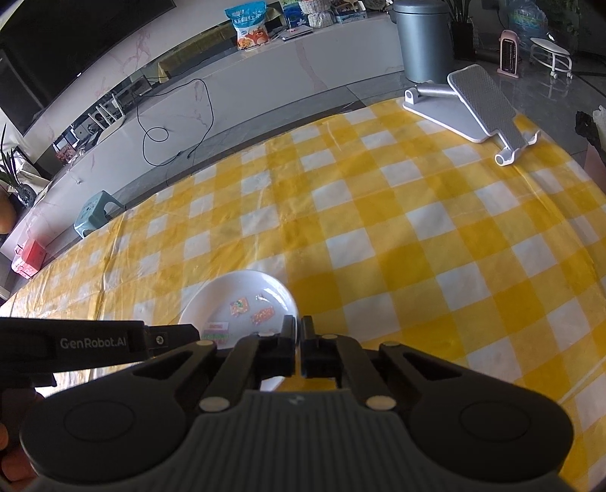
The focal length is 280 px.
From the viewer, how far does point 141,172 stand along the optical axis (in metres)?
1.301

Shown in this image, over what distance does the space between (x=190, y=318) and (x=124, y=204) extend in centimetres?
137.0

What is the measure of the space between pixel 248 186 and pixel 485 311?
23.8 cm

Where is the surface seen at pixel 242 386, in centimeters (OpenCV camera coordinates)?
(-1.4, 3.2, 6.3)

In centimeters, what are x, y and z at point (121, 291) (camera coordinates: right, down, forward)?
(-19.0, 3.9, 26.0)

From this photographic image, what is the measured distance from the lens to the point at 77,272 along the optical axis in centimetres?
32.1

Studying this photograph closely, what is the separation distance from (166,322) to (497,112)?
1.156 ft

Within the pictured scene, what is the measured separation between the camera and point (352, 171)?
0.796ft

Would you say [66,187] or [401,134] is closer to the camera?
[401,134]

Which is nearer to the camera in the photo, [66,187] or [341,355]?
[341,355]

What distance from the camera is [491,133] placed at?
18.9cm

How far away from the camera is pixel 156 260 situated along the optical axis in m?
0.265

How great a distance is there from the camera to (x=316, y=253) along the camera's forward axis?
0.685ft

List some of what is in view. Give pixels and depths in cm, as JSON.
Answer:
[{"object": "grey stand", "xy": [474, 110], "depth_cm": 18.9}]

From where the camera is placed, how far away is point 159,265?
259mm

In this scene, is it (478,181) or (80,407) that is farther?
(478,181)

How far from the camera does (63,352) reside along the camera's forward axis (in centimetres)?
8.1

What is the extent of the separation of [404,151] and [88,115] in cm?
174.0
